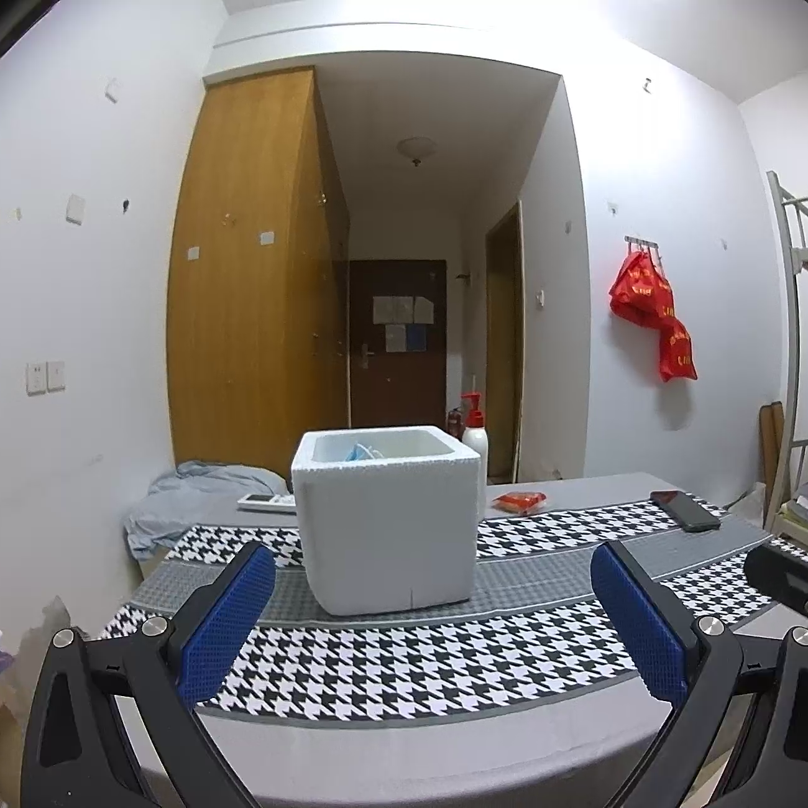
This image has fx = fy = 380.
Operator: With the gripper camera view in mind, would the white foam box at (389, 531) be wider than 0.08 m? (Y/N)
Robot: Y
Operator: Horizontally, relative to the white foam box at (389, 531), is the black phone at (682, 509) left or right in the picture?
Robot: Right
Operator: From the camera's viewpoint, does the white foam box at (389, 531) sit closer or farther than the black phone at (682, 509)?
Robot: Closer
